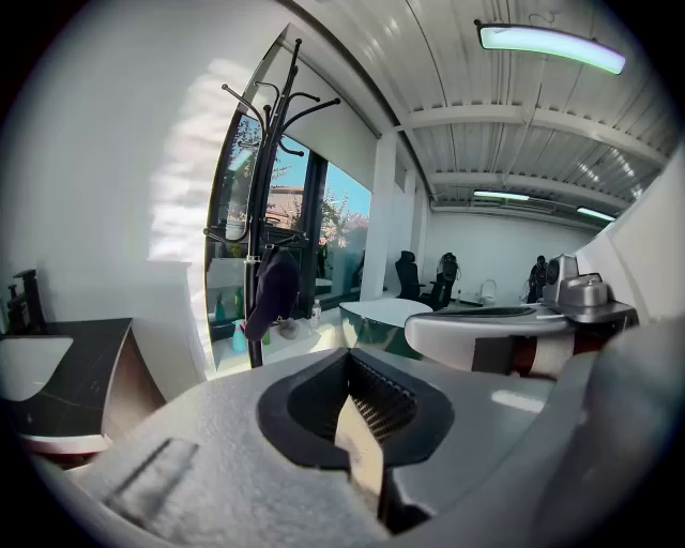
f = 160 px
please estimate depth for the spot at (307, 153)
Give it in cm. about 112.7 cm
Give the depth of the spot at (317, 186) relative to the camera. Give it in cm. about 117.3 cm
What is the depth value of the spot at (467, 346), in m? about 0.073 m
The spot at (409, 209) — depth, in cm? about 248.1 cm
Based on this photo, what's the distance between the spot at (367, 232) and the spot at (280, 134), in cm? about 149.7 cm
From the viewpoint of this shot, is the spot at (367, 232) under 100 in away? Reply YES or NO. YES
